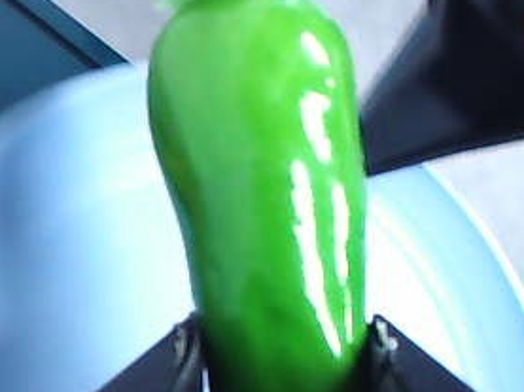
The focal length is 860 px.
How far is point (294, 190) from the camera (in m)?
0.112
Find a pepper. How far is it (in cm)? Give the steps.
Position in the image: (265, 211)
Opposite edges: (188, 256), (366, 238)
Size in pixels = sqrt((366 - 188)^2 + (256 - 238)^2) = 179 px
Actual size ≈ 2.5 cm
Depth = focal length * actual size / size in pixels = 860 * 2.5 / 179 = 12.0 cm
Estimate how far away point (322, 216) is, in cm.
11.3
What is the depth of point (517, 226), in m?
0.448
